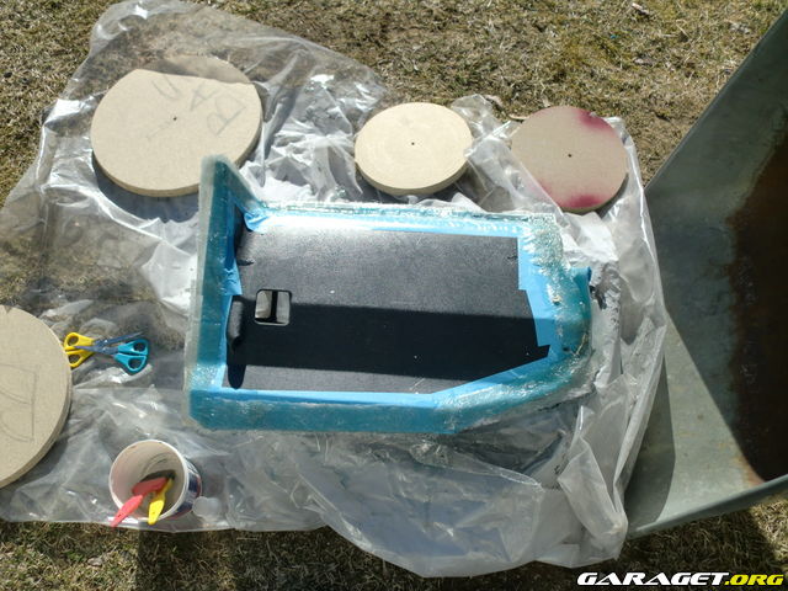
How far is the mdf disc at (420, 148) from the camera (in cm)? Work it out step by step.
Opposite edges: (353, 147), (471, 147)
Actual span across the view ≈ 22.2 cm
Span in the image = 471 - 353 = 118 px
Focal length ≈ 800 px
Depth = focal length × actual span / span in the image = 800 × 22.2 / 118 = 150.5 cm
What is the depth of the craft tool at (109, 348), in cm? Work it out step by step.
Opposite edges: (63, 350), (148, 350)
Actual span across the view ≈ 14.3 cm
Span in the image = 148 - 63 = 85 px
Depth = focal length × actual span / span in the image = 800 × 14.3 / 85 = 134.6 cm
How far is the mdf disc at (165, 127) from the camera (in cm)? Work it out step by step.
Opposite edges: (90, 127), (261, 127)
Actual span across the view ≈ 33.1 cm
Span in the image = 261 - 90 = 171 px
Depth = focal length × actual span / span in the image = 800 × 33.1 / 171 = 154.9 cm
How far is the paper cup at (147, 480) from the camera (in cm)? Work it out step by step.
Opposite edges: (108, 483), (201, 483)
Actual span across the view ≈ 13.8 cm
Span in the image = 201 - 108 = 93 px
Depth = focal length × actual span / span in the image = 800 × 13.8 / 93 = 118.7 cm
